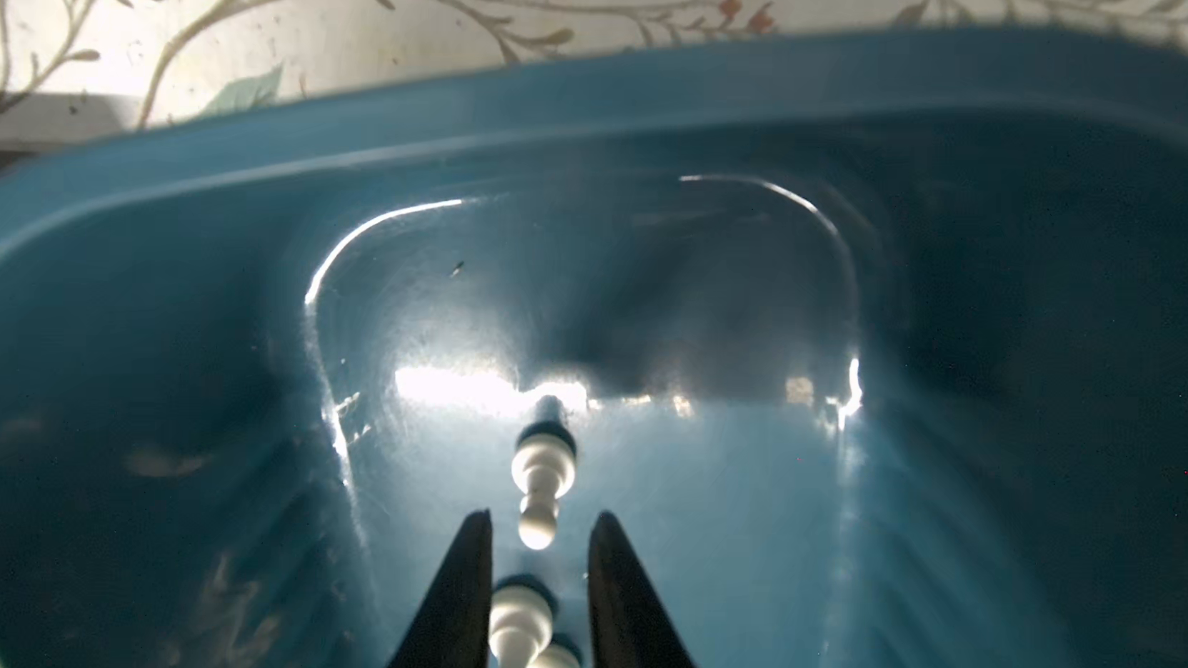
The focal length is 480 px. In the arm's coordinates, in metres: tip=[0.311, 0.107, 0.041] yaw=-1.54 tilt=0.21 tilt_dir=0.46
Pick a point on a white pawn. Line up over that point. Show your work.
White pawn: pixel (545, 460)
Going straight down, the gripper lands at: (541, 502)
Error right in the image ≈ 0.000 m
Error up in the image ≈ 0.001 m
Image right, in the arm's axes = (cos(yaw), sin(yaw)) = (cos(-1.54), sin(-1.54)) = (0.031, -1.000)
Image up, in the arm's axes = (-sin(yaw), cos(yaw)) = (1.000, 0.031)
Move = error right * image right + error up * image up = 0.000 * (0.031, -1.000) + 0.001 * (1.000, 0.031) = (0.001, 0.000) m
Goal = tip + move = (0.311, 0.107) + (0.001, 0.000) = (0.312, 0.107) m
Length of the move = sqrt(0.001^2 + 0.000^2) = 0.001 m
Lined up to begin with (within 0.02 m)? 0.001 < 0.02, so yes
